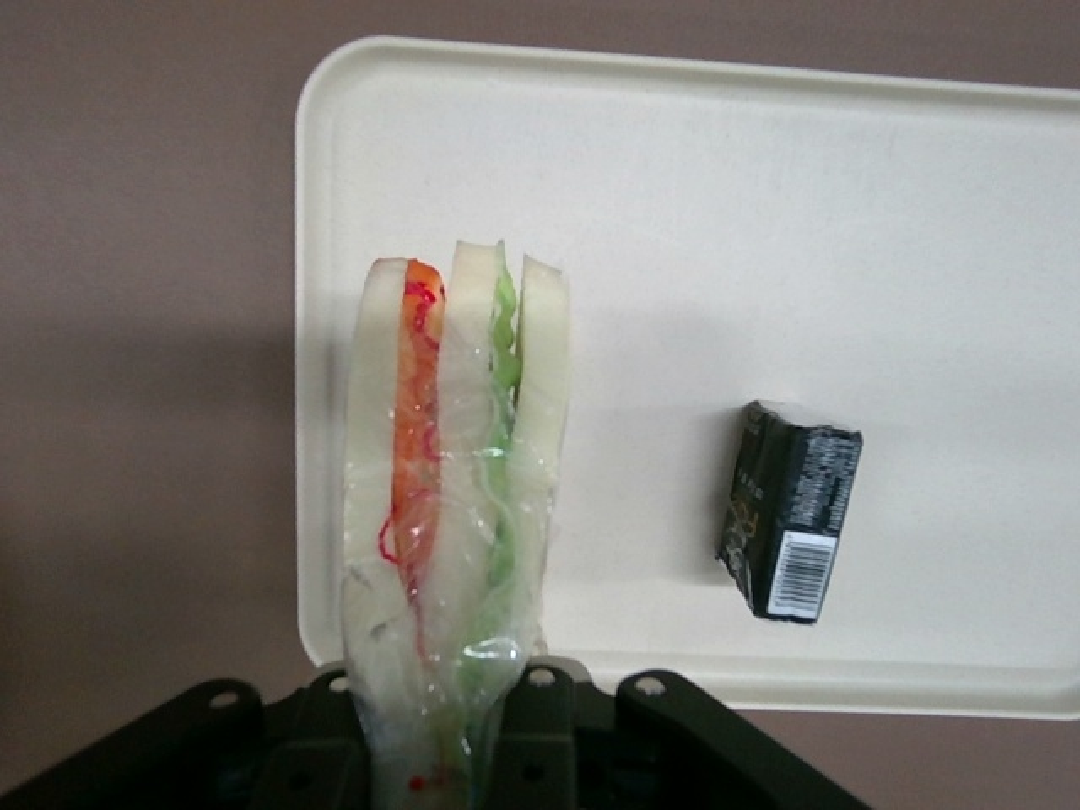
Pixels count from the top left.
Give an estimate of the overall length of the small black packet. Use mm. The overall length of the small black packet works out to 75mm.
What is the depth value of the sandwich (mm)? As far as I can tell, the sandwich is 132mm from the camera.
